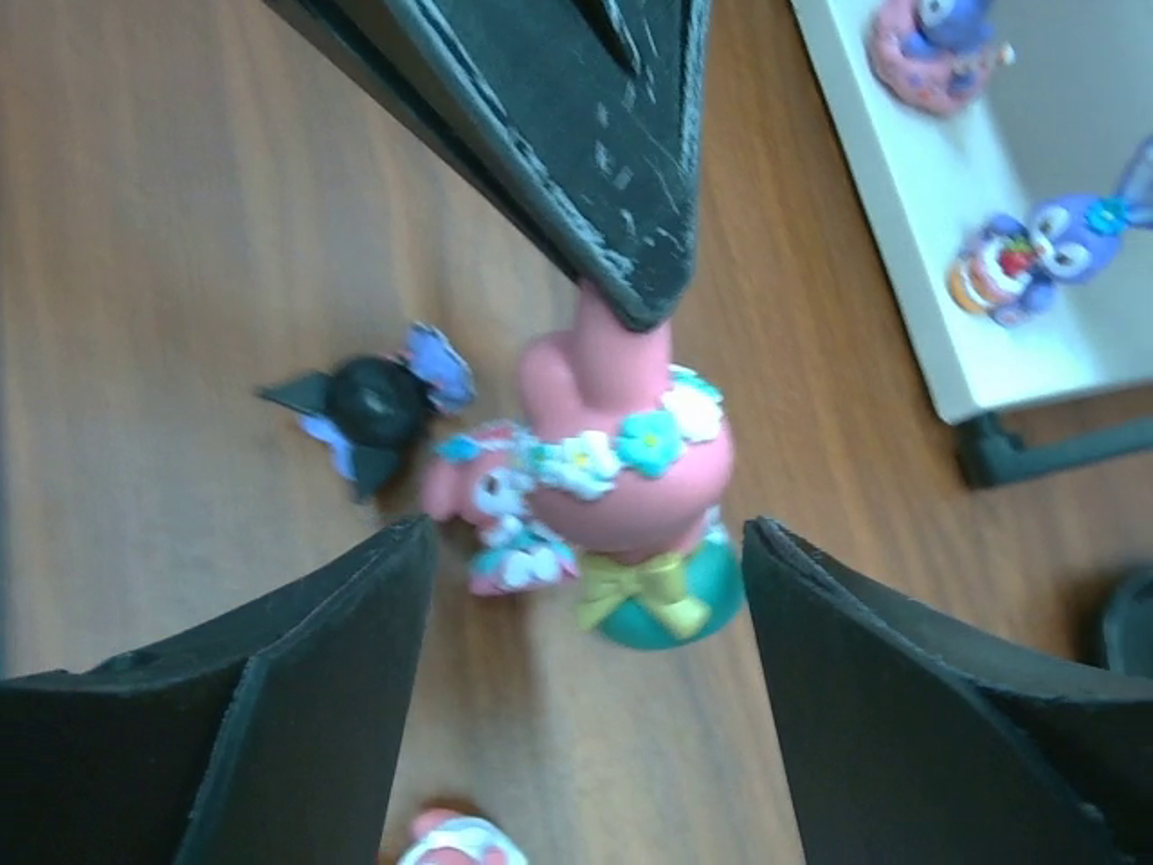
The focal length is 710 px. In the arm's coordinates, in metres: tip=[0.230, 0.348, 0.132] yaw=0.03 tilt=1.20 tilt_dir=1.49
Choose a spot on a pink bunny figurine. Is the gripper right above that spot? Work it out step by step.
Pink bunny figurine: pixel (474, 485)
Spot straight below the gripper: (584, 528)
Error right in the image ≈ -0.015 m
Error up in the image ≈ 0.028 m
Image right, in the arm's axes = (cos(yaw), sin(yaw)) = (cos(0.03), sin(0.03)) = (1.000, 0.030)
Image up, in the arm's axes = (-sin(yaw), cos(yaw)) = (-0.030, 1.000)
Move = error right × image right + error up × image up = -0.015 × (1.000, 0.030) + 0.028 × (-0.030, 1.000) = (-0.016, 0.028) m
Target = tip + move = (0.230, 0.348) + (-0.016, 0.028) = (0.214, 0.376) m
Length of the move = √((-0.016)² + 0.028²) = 0.032 m
Lined up (within 0.02 m)? 0.032 ≥ 0.02, so no
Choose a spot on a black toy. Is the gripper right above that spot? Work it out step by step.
Black toy: pixel (370, 409)
Spot straight below the gripper: (584, 528)
Error right in the image ≈ -0.050 m
Error up in the image ≈ 0.053 m
Image right, in the arm's axes = (cos(yaw), sin(yaw)) = (cos(0.03), sin(0.03)) = (1.000, 0.030)
Image up, in the arm's axes = (-sin(yaw), cos(yaw)) = (-0.030, 1.000)
Move = error right × image right + error up × image up = -0.050 × (1.000, 0.030) + 0.053 × (-0.030, 1.000) = (-0.052, 0.051) m
Target = tip + move = (0.230, 0.348) + (-0.052, 0.051) = (0.178, 0.399) m
Length of the move = √((-0.052)² + 0.051²) = 0.073 m
Lined up (within 0.02 m)? 0.073 ≥ 0.02, so no
